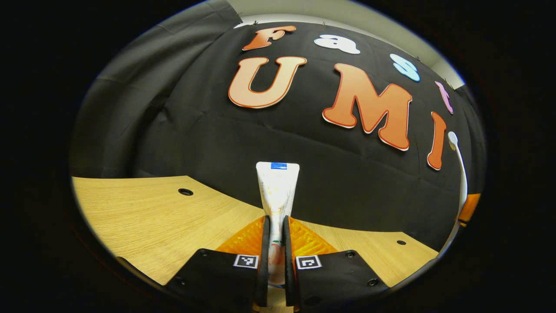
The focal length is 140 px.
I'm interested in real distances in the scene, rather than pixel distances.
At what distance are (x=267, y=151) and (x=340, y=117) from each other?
32.9 cm

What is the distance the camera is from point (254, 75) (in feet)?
1.766

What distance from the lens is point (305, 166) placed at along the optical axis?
0.518 meters

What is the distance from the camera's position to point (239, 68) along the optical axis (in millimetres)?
554

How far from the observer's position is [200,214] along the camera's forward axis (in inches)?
13.61

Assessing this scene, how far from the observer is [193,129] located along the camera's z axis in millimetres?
588

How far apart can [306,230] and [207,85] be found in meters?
0.806

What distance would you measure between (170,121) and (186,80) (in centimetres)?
27.6

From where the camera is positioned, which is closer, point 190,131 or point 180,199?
point 180,199

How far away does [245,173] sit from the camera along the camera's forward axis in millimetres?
558

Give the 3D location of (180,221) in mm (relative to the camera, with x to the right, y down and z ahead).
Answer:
(-252, 184, 259)

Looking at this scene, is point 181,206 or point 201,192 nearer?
point 181,206

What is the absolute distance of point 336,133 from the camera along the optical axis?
1.611 ft

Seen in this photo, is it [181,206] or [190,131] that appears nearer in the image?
[181,206]

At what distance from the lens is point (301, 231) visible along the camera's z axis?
3.98 inches

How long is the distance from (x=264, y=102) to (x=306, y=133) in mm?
223

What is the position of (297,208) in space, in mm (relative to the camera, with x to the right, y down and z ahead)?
(82, 224, 528)

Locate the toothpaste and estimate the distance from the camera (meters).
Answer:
[277, 191], 0.143 meters
